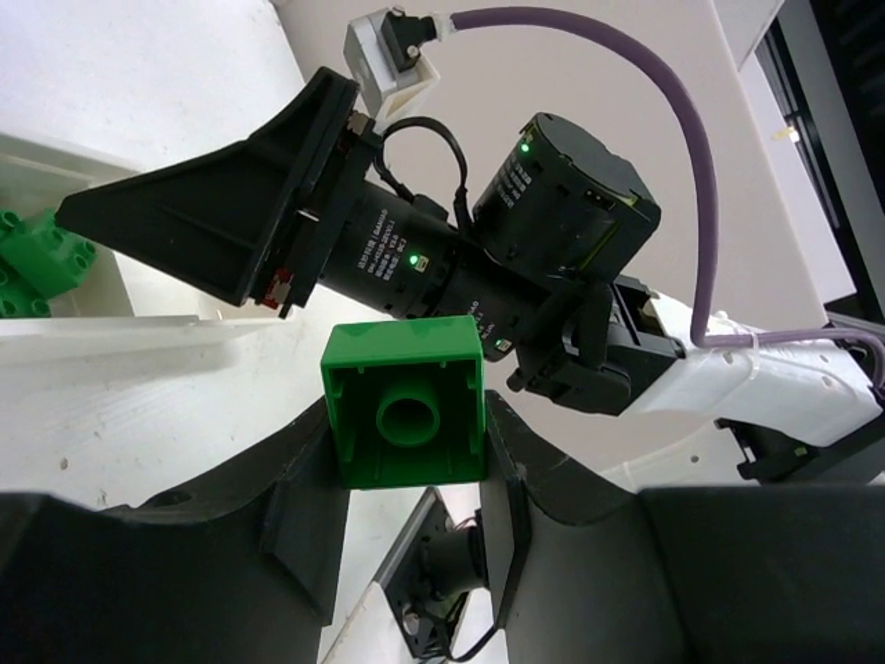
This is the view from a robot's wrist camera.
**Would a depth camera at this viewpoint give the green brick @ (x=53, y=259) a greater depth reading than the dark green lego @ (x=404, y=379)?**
Yes.

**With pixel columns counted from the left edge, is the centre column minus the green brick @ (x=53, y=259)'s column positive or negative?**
Positive.

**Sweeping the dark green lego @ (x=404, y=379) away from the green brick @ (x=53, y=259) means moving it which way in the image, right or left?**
Right.

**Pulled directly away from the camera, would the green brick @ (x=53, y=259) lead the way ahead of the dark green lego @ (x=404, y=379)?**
Yes.

